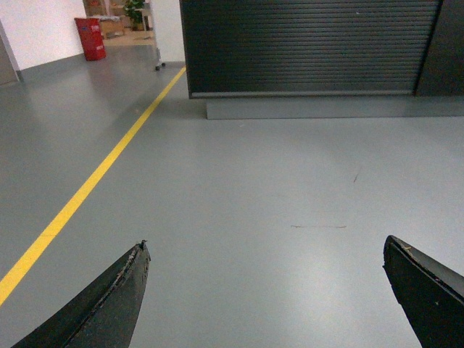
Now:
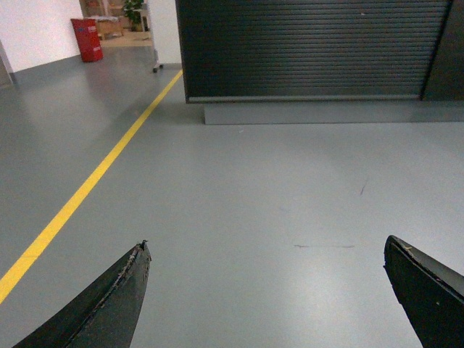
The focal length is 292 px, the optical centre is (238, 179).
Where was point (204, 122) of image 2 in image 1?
[206, 117]
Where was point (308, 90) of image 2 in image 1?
[306, 87]
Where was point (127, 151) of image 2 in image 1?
[132, 144]
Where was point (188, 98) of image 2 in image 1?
[191, 94]
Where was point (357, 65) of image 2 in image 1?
[353, 62]
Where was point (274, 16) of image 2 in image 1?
[273, 15]
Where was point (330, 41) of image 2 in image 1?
[327, 39]
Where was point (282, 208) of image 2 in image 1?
[280, 196]
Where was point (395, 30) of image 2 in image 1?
[389, 28]
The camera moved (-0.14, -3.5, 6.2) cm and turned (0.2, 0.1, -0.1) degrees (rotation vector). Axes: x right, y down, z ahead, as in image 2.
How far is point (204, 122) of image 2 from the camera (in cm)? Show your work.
Same point in image 1: (206, 117)
Lens distortion: small
With the camera's turn undone = (206, 117) rotated by (-0.2, -0.1, 0.1) degrees = (206, 118)
Disparity in y = 118 − 122 = -4 px, too small to triangulate
Depth by eye ≈ 180.4 cm
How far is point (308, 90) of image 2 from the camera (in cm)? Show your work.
Same point in image 1: (306, 87)
Lens distortion: small
With the camera's turn undone = (306, 87) rotated by (-0.2, -0.1, 0.1) degrees = (306, 88)
Disparity in x = 306 − 308 = -2 px, too small to triangulate
Depth by eye ≈ 159.5 cm
